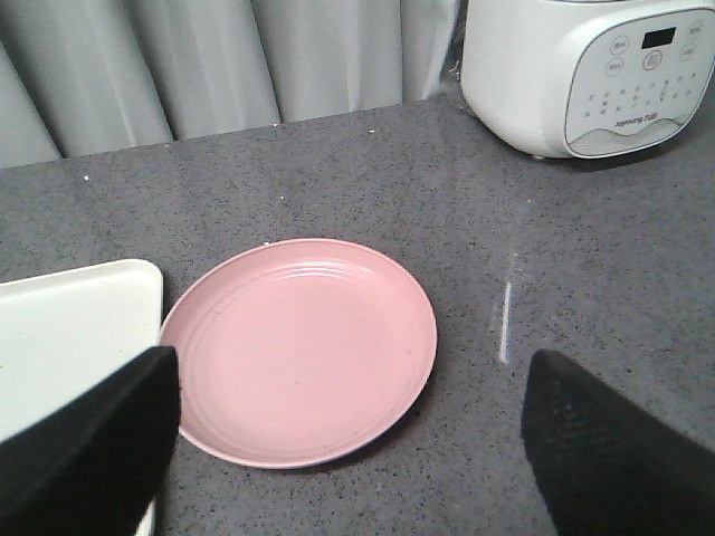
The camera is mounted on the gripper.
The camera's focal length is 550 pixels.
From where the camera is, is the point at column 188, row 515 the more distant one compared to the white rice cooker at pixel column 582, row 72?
No

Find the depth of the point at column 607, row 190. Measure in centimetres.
54.0 cm

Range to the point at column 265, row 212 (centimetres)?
54.8 cm

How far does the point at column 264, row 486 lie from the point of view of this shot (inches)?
13.5 in

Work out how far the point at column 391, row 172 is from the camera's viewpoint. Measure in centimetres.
58.9 cm

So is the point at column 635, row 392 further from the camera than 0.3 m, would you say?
Yes

